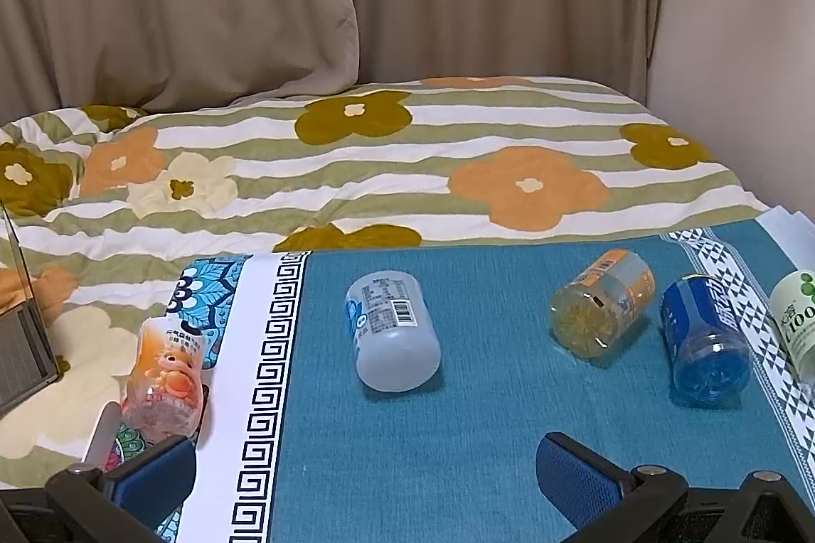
Query: After mirroring the image left-to-right, is the peach cup seen at (163, 377) on the right or left side?
Result: right
Query: After turning the image 90 degrees clockwise, is the peach cup seen at (163, 377) above or below the white cup seen at (392, 331)?
Result: above
